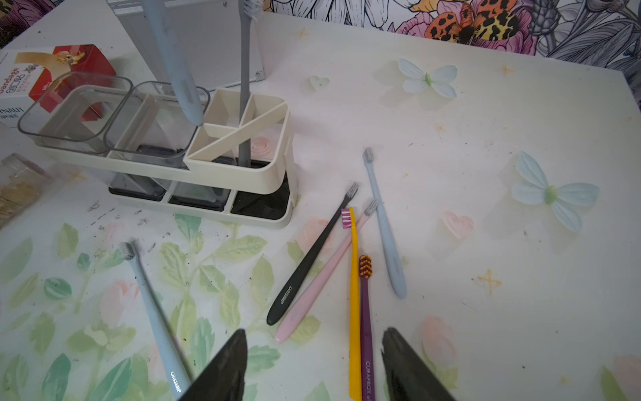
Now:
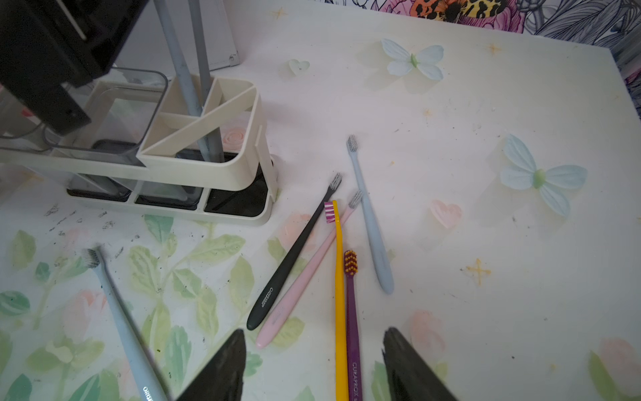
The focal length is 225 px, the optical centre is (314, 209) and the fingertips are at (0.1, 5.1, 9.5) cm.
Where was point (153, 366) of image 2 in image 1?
[180, 353]
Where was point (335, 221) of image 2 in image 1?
[351, 227]
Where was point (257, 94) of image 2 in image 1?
[288, 109]
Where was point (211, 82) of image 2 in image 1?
[248, 97]
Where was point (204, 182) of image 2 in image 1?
[238, 185]
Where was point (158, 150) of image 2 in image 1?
[201, 155]
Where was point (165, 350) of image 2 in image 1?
[190, 339]
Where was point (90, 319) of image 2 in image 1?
[124, 307]
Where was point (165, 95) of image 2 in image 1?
[208, 107]
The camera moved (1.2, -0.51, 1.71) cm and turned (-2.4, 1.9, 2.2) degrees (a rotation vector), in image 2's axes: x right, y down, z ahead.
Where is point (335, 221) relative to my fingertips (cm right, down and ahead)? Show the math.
Match in image 1: (351, 227)
Lens distortion: small
With the camera's turn undone = (351, 227) rotated by (2.4, -1.9, -2.2) degrees = (344, 216)
Parallax in x = 344 - 335 = 9 px, too small to triangulate
Depth by eye ≈ 25.3 cm
Right of the camera = (x - centre x) * depth / focal length = (335 - 314) * 25.3 / 225 = 2.4 cm
Down from the camera = (y - centre y) * depth / focal length = (221 - 209) * 25.3 / 225 = 1.3 cm
Offset = (right, down, depth) - fingertips = (2.4, 1.3, 25.3) - (0.1, 5.1, 9.5) = (2.3, -3.8, 15.8) cm
Would closing now pinch that exact spot? no
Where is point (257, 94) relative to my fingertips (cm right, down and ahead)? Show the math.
Match in image 1: (288, 109)
Lens distortion: small
With the camera's turn undone = (288, 109) rotated by (2.4, -1.9, -2.2) degrees = (276, 98)
Parallax in x = 276 - 257 = 19 px
Pixels from centre = 276 - 314 = -38 px
Depth = (focal length * move right - pixels from centre * move ahead) / parallax = (225 * 1.2 - (-38) * 1.71) / 19 = (270 - (-64.98)) / 19 = 334.98 / 19 = 17.6 cm
Right of the camera ≈ -4.4 cm
Down from the camera ≈ -8.4 cm
Offset = (right, down, depth) - fingertips = (-4.4, -8.4, 17.6) - (0.1, 5.1, 9.5) = (-4.5, -13.5, 8.1) cm
Would closing now pinch that exact spot? no
